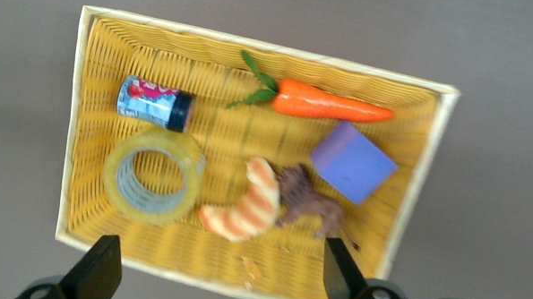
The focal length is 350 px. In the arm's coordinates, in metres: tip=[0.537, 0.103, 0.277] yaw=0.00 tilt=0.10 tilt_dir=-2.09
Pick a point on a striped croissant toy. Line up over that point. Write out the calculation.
Striped croissant toy: at (253, 216)
Spot straight below the gripper: (248, 124)
Offset right in the picture ≈ 0.005 m
Offset up in the picture ≈ -0.106 m
Picture right, in the arm's axes = (cos(yaw), sin(yaw)) = (cos(0.00), sin(0.00)) = (1.000, 0.000)
Picture up, in the arm's axes = (-sin(yaw), cos(yaw)) = (0.000, 1.000)
Move = offset right · picture right + offset up · picture up = 0.005 · (1.000, 0.000) + (-0.106) · (0.000, 1.000) = (0.005, -0.106) m
Goal = tip + move = (0.537, 0.103) + (0.005, -0.106) = (0.542, -0.003) m
Length of the move = √(0.005² + (-0.106)²) = 0.106 m
Lined up already (within 0.02 m)? 0.106 ≥ 0.02, so no
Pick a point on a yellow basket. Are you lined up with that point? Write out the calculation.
Yellow basket: at (275, 268)
Spot straight below the gripper: (248, 124)
Offset right in the picture ≈ 0.033 m
Offset up in the picture ≈ -0.181 m
Picture right, in the arm's axes = (cos(yaw), sin(yaw)) = (cos(0.00), sin(0.00)) = (1.000, 0.000)
Picture up, in the arm's axes = (-sin(yaw), cos(yaw)) = (0.000, 1.000)
Move = offset right · picture right + offset up · picture up = 0.033 · (1.000, 0.000) + (-0.181) · (0.000, 1.000) = (0.033, -0.181) m
Goal = tip + move = (0.537, 0.103) + (0.033, -0.181) = (0.570, -0.078) m
Length of the move = √(0.033² + (-0.181)²) = 0.184 m
Lined up (within 0.02 m)? 0.184 ≥ 0.02, so no
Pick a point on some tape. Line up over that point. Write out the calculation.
Tape: at (143, 205)
Spot straight below the gripper: (248, 124)
Offset right in the picture ≈ -0.126 m
Offset up in the picture ≈ -0.092 m
Picture right, in the arm's axes = (cos(yaw), sin(yaw)) = (cos(0.00), sin(0.00)) = (1.000, 0.000)
Picture up, in the arm's axes = (-sin(yaw), cos(yaw)) = (0.000, 1.000)
Move = offset right · picture right + offset up · picture up = -0.126 · (1.000, 0.000) + (-0.092) · (0.000, 1.000) = (-0.126, -0.092) m
Goal = tip + move = (0.537, 0.103) + (-0.126, -0.092) = (0.411, 0.011) m
Length of the move = √((-0.126)² + (-0.092)²) = 0.156 m
Lined up already (within 0.02 m)? 0.156 ≥ 0.02, so no
